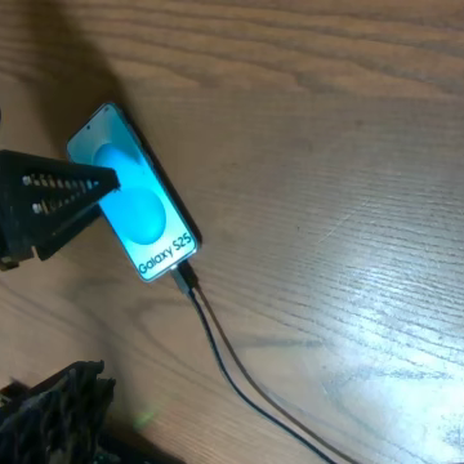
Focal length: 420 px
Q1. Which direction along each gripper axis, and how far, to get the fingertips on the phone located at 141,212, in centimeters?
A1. left: 13.3, then down: 6.4, then forward: 26.1

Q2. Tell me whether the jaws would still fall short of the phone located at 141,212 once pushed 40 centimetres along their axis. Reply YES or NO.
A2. NO.

